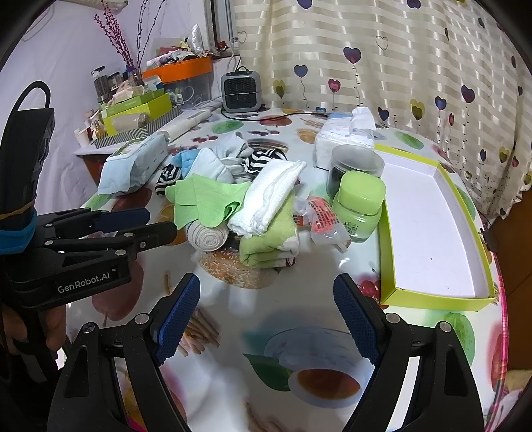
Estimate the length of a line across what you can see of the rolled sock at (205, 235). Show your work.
Physical span ~ 4.0 cm
Edge pixels: (186, 235), (228, 237)
Apparent span = sqrt((228 - 186)**2 + (237 - 235)**2) = 42 px
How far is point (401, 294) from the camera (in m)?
0.136
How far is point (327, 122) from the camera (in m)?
0.310
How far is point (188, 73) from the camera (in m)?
0.587
